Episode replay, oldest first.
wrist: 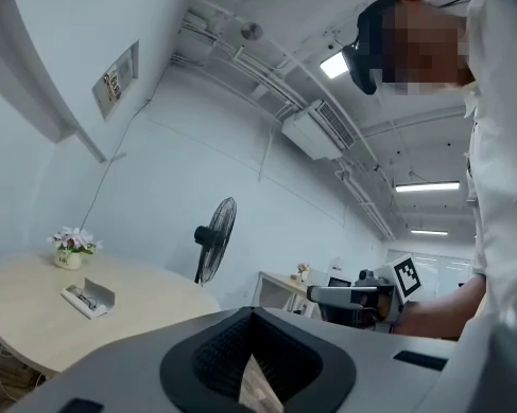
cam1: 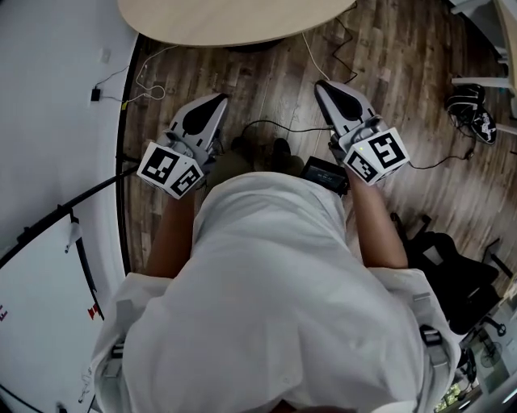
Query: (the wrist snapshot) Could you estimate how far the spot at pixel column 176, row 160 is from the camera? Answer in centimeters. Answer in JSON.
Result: {"result_cm": 175}
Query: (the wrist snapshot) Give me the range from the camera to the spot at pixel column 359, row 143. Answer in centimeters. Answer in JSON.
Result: {"result_cm": 278}
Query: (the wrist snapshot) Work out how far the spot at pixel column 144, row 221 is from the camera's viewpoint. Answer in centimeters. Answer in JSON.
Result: {"result_cm": 152}
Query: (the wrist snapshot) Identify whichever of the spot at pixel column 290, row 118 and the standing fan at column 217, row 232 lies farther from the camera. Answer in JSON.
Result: {"result": "spot at pixel column 290, row 118"}
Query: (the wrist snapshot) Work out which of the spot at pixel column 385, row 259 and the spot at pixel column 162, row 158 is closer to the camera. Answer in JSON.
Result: {"result": "spot at pixel column 162, row 158"}
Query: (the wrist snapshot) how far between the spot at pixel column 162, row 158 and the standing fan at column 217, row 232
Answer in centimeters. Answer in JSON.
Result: {"result_cm": 114}
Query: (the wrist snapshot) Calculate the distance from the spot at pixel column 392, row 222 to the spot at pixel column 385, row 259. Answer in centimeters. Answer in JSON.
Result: {"result_cm": 153}
